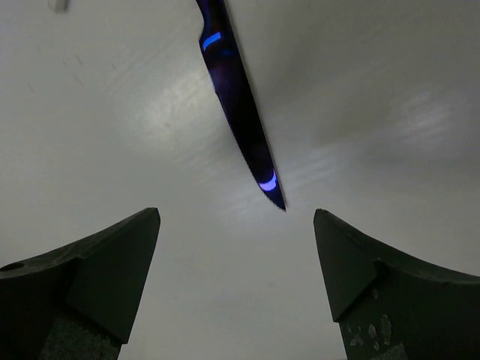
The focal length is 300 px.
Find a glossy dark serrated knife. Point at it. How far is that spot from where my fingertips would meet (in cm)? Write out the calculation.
Where the fingertips would meet: pixel (235, 215), depth ≈ 14.9 cm
Glossy dark serrated knife: pixel (219, 48), depth ≈ 15.6 cm
Ahead = object depth - fingertip depth = 15.6 - 14.9 = 0.7 cm
Right of the fingertips ≈ -0.9 cm
Down from the fingertips ≈ -8.8 cm
Straight-line distance = √(ahead² + right² + down²) = √(0.7² + (-0.9)² + (-8.8)²) = 8.9 cm
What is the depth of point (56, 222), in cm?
26.1
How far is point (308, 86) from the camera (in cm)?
15.9
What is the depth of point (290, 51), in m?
0.15
